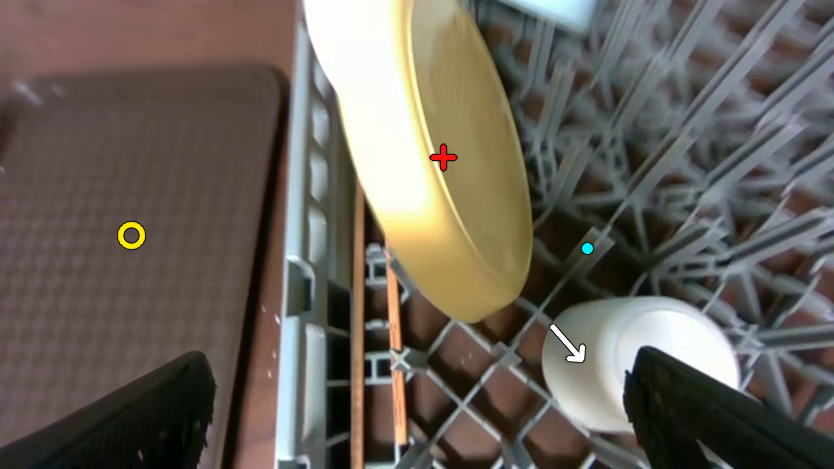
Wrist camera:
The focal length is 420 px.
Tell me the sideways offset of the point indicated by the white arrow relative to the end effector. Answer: 0.079 m right
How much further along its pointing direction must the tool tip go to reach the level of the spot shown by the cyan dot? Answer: Roughly 0.134 m
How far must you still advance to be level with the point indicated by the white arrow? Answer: Roughly 0.084 m
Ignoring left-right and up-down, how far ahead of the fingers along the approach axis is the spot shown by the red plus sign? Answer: Roughly 0.083 m
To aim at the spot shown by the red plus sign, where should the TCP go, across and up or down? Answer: 0.011 m right; 0.031 m up
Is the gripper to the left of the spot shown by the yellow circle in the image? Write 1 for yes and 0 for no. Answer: 0
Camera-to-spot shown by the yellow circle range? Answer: Roughly 0.355 m
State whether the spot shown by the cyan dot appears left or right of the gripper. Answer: Right
